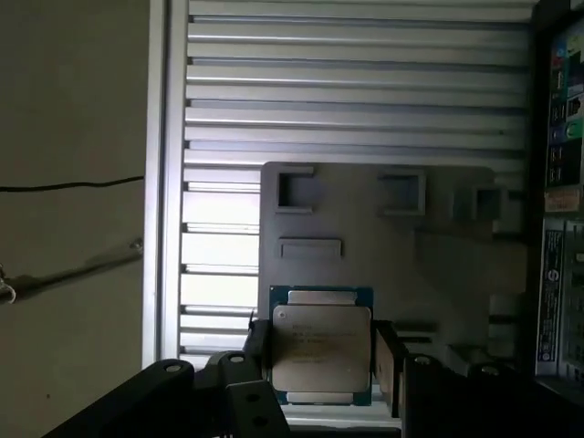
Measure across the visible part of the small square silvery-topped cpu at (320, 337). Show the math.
Physical size ≈ 5.1 cm
Edges: (320, 403), (321, 286)
Size in the image = √((321 − 320)² + (403 − 286)²) = 117 px
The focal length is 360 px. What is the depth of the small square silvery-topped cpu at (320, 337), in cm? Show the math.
Distance from the camera = focal length × physical size ÷ size in the image = 360 × 5.1 ÷ 117 = 15.7 cm
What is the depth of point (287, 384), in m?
0.16
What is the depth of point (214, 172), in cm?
34.3
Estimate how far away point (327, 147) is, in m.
0.34
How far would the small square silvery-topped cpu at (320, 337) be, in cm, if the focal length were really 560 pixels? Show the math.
Distance from the camera = focal length × physical size ÷ size in the image = 560 × 5.1 ÷ 117 = 24.4 cm
